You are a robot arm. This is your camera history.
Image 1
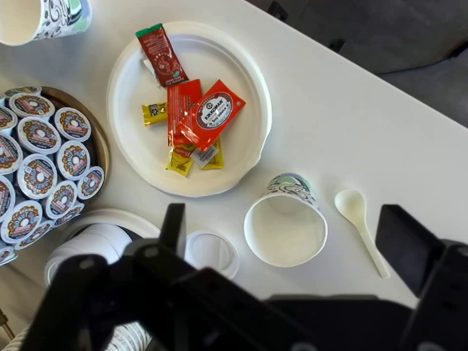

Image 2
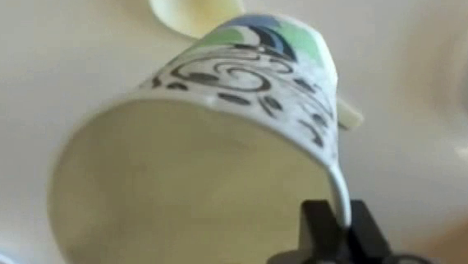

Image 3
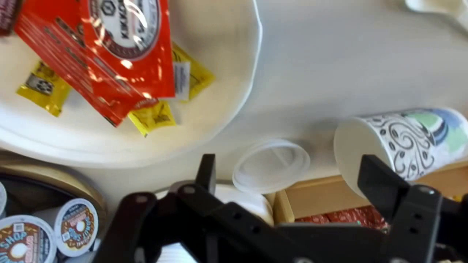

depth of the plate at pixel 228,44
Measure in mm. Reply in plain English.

Seen from the camera, the plate at pixel 228,44 lies at a depth of 194 millimetres.

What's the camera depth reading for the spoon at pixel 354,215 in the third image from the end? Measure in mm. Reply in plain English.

The spoon at pixel 354,215 in the third image from the end is at a depth of 473 millimetres.

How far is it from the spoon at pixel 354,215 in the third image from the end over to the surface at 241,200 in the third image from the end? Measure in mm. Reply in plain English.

The Euclidean distance from the spoon at pixel 354,215 in the third image from the end to the surface at 241,200 in the third image from the end measures 149 millimetres.

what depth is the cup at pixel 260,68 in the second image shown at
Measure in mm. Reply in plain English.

In camera coordinates, the cup at pixel 260,68 in the second image shown has a depth of 185 millimetres.

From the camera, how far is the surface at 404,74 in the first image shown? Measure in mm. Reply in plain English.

Looking through the camera, the surface at 404,74 in the first image shown is about 1207 millimetres away.

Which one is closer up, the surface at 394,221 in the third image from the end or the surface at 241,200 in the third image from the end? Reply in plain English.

Of the surface at 394,221 in the third image from the end and the surface at 241,200 in the third image from the end, nearest the camera position is the surface at 394,221 in the third image from the end.

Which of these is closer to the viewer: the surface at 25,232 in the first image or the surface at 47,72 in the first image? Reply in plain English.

Comparing the surface at 25,232 in the first image and the surface at 47,72 in the first image, the smaller distance from the camera belongs to the surface at 25,232 in the first image.

